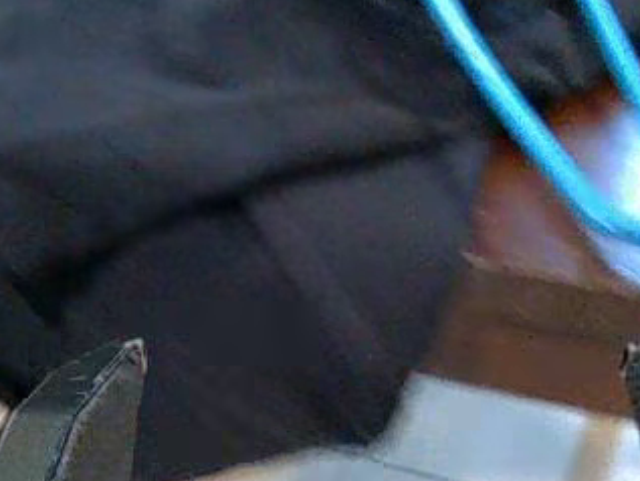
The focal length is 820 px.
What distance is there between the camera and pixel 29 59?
0.24 metres

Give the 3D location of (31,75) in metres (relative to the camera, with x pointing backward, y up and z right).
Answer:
(-0.236, 0.047, -0.083)

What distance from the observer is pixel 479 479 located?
882 millimetres

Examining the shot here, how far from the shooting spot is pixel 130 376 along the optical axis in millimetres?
103

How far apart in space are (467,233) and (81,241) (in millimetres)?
104

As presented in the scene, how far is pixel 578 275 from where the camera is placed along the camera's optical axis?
21.2 cm

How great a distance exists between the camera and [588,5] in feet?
0.82

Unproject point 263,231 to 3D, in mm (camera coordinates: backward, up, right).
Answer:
(-213, 2, -15)

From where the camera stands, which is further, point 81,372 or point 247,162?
point 247,162

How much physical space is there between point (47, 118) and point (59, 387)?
0.15 meters

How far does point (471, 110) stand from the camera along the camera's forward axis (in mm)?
242

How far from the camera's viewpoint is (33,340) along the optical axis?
0.24 metres

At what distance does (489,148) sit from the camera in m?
0.24

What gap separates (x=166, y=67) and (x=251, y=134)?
0.04m

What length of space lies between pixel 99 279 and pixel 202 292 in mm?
30

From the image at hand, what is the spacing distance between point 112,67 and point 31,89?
0.079 ft

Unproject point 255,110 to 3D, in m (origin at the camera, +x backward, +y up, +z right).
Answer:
(-0.225, 0.035, -0.018)

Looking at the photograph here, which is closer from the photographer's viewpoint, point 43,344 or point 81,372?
point 81,372

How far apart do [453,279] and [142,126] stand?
3.65 inches

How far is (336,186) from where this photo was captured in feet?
0.73
